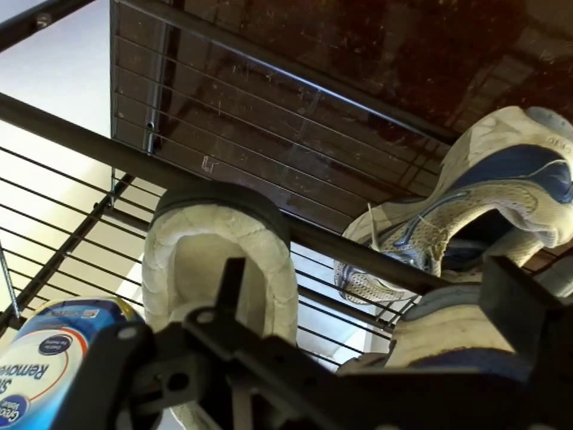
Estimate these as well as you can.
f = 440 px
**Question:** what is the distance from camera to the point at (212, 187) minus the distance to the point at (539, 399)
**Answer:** 140mm

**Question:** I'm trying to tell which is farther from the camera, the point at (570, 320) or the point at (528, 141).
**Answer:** the point at (528, 141)

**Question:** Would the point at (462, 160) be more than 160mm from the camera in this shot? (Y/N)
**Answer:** Y

